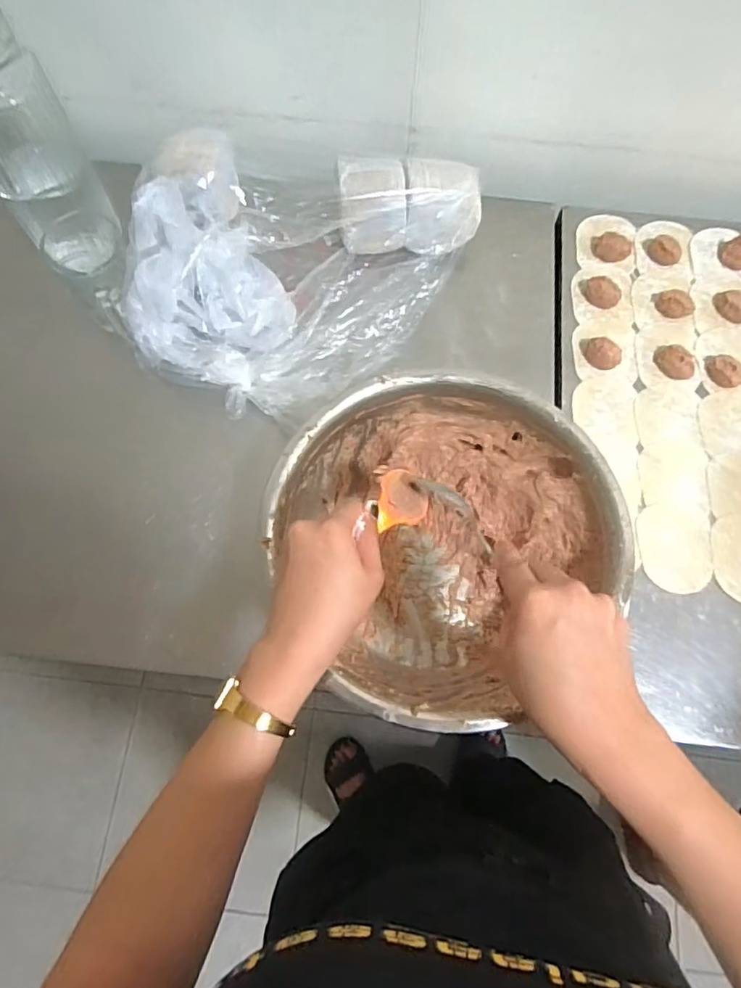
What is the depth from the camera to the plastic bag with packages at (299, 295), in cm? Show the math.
Edges: (127, 227), (478, 227)
True span across the view ~ 38.6 cm
Apparent span = 478 - 127 = 351 px
Focal length ~ 550 px
Distance = focal length * true span / apparent span = 550 * 38.6 / 351 = 60.5 cm
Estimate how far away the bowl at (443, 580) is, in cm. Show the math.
Edges: (263, 547), (635, 547)
True span across the view ~ 33.5 cm
Apparent span = 635 - 263 = 372 px
Distance = focal length * true span / apparent span = 550 * 33.5 / 372 = 49.5 cm
